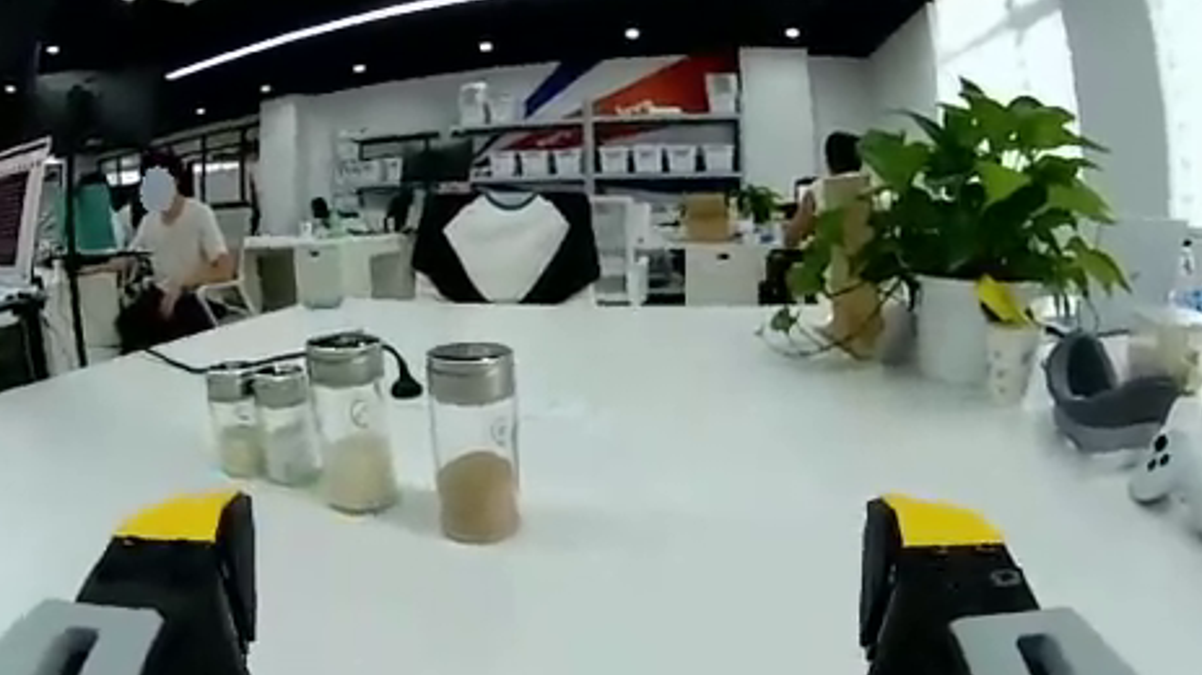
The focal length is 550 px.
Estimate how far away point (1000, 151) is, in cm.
45.5
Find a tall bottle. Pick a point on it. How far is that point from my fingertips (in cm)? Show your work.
Where the fingertips would meet: pixel (603, 481), depth ≈ 12.8 cm
Tall bottle: pixel (473, 442), depth ≈ 30.4 cm
Forward = object depth − fingertip depth = 30.4 − 12.8 = 17.6 cm
Right of the fingertips ≈ -6.1 cm
Down from the fingertips ≈ 5.2 cm
Total distance = √(forward² + right² + down²) = √(17.6² + (-6.1)² + 5.2²) = 19.3 cm
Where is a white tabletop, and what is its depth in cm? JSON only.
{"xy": [694, 494], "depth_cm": 36.1}
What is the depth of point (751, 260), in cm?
272.3
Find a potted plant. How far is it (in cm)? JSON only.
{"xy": [974, 221], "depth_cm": 46.2}
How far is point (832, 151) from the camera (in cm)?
238.6
